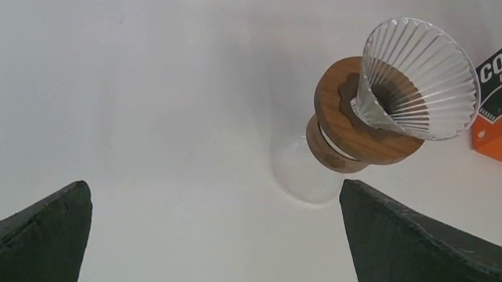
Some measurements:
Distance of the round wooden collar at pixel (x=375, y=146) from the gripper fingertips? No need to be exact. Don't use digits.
Two hundred twenty-six millimetres.
